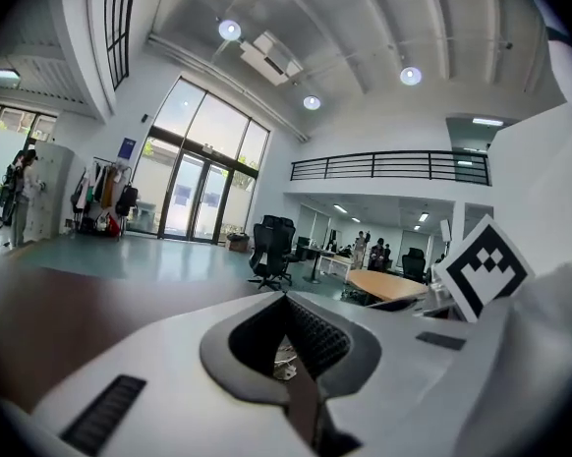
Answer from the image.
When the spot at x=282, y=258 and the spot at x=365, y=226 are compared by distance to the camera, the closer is the spot at x=282, y=258.
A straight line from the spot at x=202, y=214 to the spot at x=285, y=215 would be 2.99m long.
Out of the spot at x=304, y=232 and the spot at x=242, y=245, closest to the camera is the spot at x=242, y=245.
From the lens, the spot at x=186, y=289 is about 0.53m away.
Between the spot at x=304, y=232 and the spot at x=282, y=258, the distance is 4.81m.
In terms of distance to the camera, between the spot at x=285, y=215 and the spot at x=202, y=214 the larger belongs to the spot at x=285, y=215.
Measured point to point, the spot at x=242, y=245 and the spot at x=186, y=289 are 3.88m apart.
